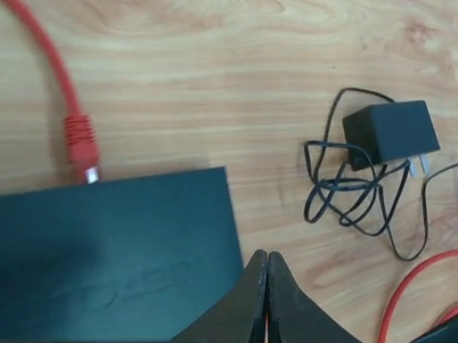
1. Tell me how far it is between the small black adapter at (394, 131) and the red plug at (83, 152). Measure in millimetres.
about 219 millimetres
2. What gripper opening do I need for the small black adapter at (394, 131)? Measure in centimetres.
about 4.3 centimetres
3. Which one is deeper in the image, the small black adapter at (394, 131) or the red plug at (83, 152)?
the small black adapter
